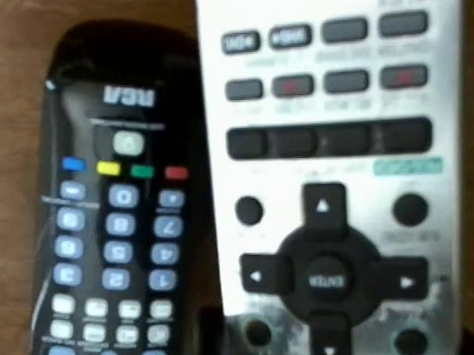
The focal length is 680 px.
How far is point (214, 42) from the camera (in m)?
0.137
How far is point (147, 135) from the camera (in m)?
0.193
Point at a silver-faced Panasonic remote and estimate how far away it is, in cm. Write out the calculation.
Location: (330, 0)
Edges: (215, 211), (459, 211)
Apparent size = 459 - 215 = 244 px
Real size ≈ 4.9 cm
Depth = focal length * real size / apparent size = 680 * 4.9 / 244 = 13.7 cm
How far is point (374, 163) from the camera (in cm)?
13.2
